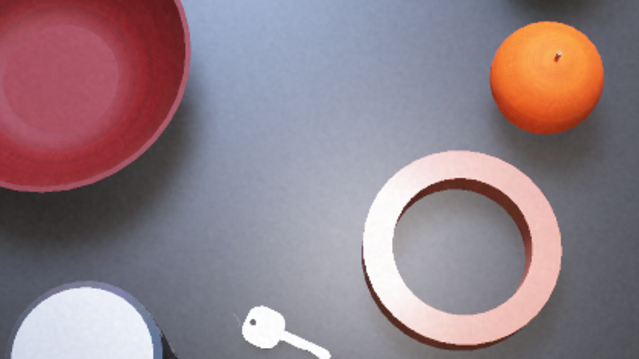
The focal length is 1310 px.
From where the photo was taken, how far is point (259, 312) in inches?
28.25

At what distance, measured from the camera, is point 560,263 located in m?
0.705

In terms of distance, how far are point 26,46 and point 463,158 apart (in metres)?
0.261

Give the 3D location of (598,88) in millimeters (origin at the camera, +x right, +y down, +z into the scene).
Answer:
(152, -50, 712)

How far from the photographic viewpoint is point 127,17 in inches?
29.70

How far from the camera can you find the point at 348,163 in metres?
0.744

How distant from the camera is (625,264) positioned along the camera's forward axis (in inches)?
28.75

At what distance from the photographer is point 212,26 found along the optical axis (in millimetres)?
766

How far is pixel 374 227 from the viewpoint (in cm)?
71.0

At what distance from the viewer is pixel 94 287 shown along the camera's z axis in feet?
2.009

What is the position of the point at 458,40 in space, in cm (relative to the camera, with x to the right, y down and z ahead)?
(8.2, -8.1, 76.5)

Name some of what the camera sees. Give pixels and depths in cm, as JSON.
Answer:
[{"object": "bowl", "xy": [48, 57], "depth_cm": 75.5}, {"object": "key", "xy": [275, 332], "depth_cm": 71.5}]
